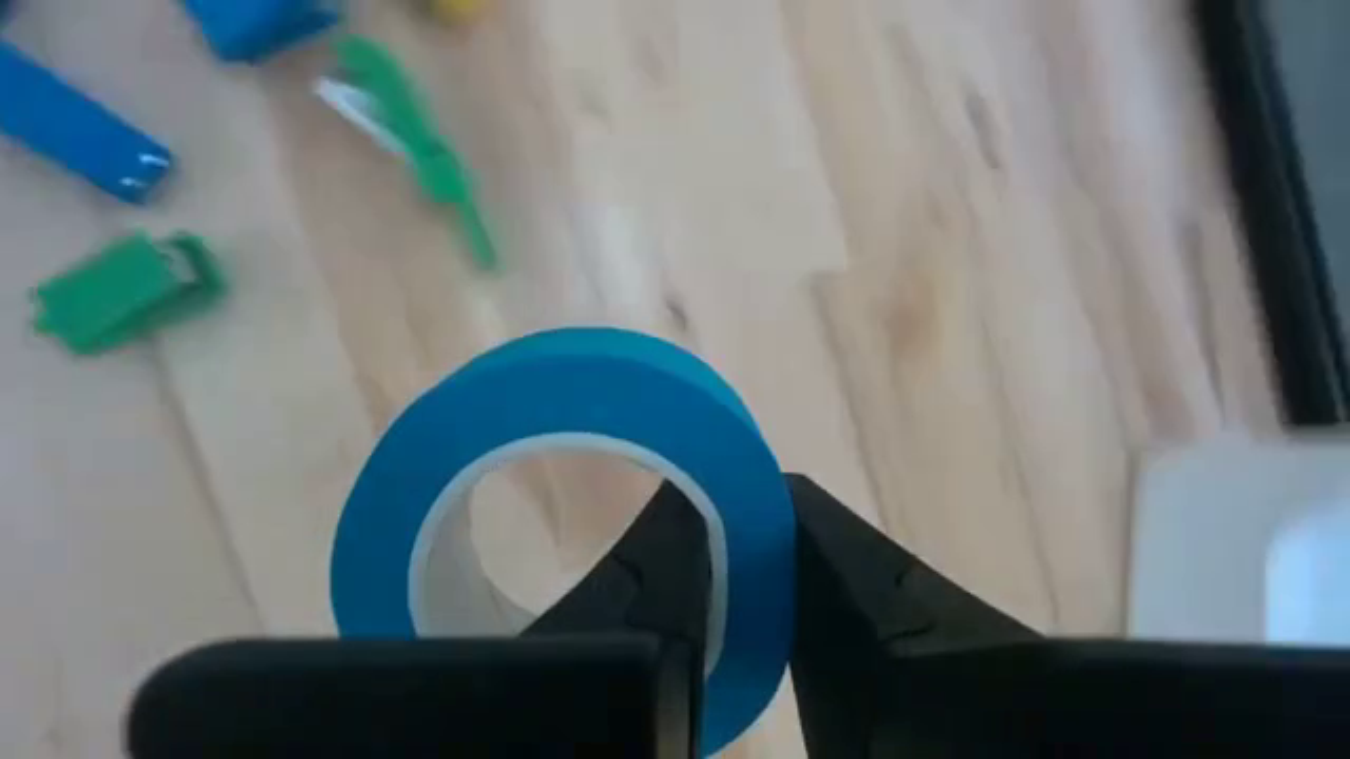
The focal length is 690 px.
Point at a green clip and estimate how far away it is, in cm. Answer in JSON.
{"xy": [148, 281], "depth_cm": 16.9}
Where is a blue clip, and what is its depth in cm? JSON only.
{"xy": [53, 119], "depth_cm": 16.4}
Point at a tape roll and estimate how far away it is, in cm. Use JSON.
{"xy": [579, 388], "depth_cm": 8.5}
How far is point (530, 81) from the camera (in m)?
0.225
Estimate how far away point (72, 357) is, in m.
0.181
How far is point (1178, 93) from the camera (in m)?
0.327
